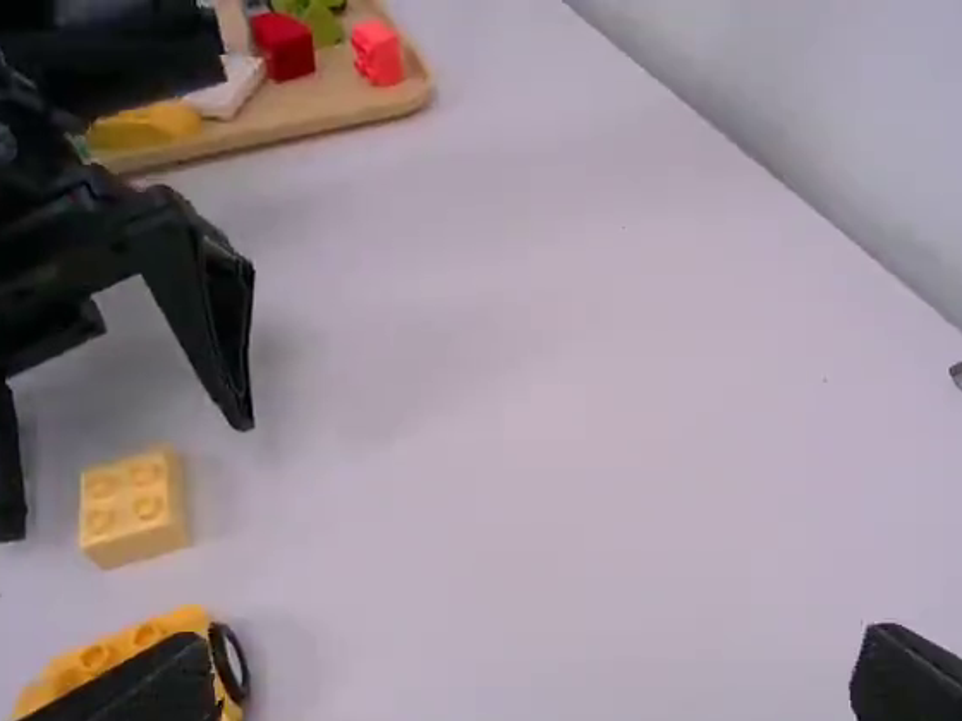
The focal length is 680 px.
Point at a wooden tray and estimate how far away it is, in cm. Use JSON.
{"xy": [334, 98], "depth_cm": 46.5}
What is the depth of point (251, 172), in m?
0.42
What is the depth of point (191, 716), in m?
0.09
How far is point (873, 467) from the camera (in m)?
0.29
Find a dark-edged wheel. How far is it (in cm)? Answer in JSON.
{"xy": [231, 665], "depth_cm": 21.7}
